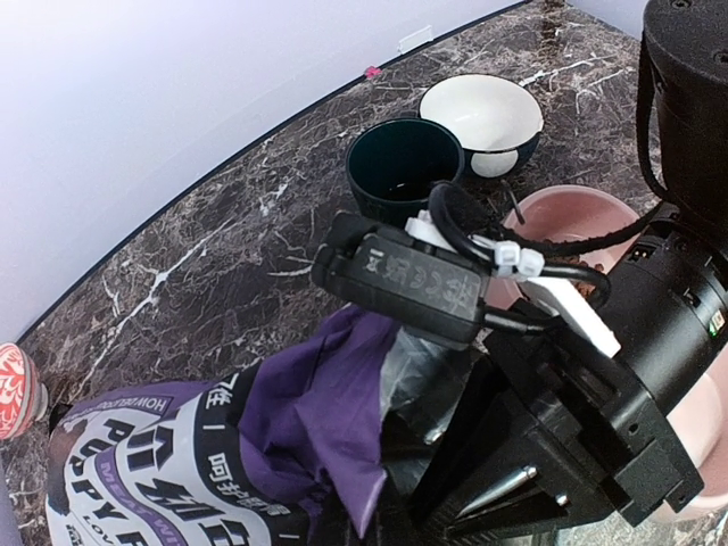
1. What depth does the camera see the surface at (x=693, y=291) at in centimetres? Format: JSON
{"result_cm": 9}
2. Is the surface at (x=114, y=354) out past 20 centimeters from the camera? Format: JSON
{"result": true}
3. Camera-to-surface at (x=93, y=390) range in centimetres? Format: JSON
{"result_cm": 34}
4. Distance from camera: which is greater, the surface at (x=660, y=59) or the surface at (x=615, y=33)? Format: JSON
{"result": "surface at (x=615, y=33)"}
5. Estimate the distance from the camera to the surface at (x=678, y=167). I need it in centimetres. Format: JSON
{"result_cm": 8}
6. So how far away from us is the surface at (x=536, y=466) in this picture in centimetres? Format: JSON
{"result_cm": 11}
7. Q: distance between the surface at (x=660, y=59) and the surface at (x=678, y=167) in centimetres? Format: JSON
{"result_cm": 4}
